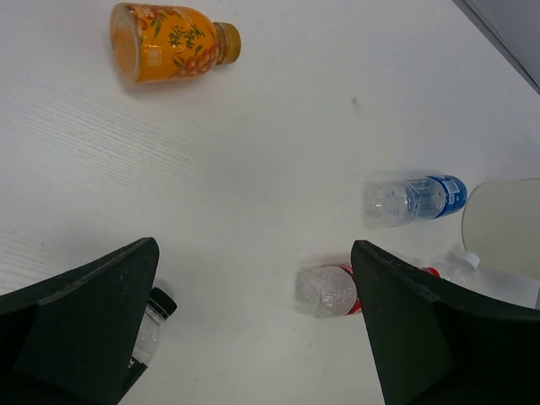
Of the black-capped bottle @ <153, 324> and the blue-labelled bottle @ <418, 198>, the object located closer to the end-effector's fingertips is the black-capped bottle.
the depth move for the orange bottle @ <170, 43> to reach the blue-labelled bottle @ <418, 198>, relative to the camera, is farther
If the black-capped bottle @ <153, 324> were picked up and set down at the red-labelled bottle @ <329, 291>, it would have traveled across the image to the right.
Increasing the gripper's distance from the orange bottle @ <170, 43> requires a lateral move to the right.
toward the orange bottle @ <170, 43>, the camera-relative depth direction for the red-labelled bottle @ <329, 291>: closer
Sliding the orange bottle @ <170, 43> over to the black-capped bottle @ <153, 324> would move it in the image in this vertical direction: down.
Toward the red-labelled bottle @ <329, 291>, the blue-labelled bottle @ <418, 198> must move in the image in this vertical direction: down.
